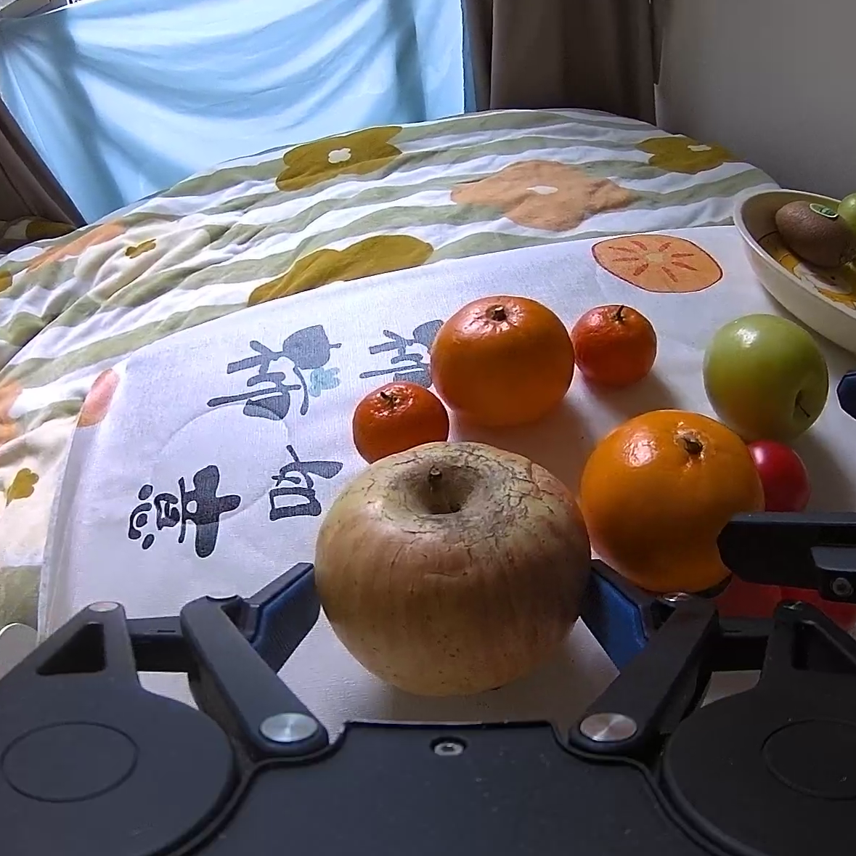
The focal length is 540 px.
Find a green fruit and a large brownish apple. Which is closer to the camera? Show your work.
Green fruit: pixel (767, 376), depth: about 18.0 cm
Large brownish apple: pixel (456, 553), depth: about 11.3 cm
Comparison: 11.3 < 18.0
Answer: large brownish apple
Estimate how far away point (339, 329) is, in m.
0.285
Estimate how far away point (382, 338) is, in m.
0.277
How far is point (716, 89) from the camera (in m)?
1.004
